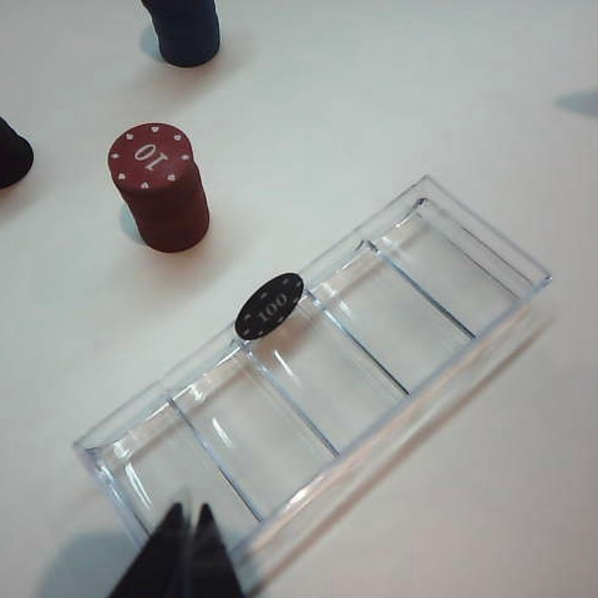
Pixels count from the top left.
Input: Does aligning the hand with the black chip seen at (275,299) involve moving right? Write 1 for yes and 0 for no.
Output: 1
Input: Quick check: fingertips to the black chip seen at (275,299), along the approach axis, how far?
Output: 0.155 metres
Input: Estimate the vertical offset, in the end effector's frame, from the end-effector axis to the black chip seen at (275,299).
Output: down by 0.042 metres
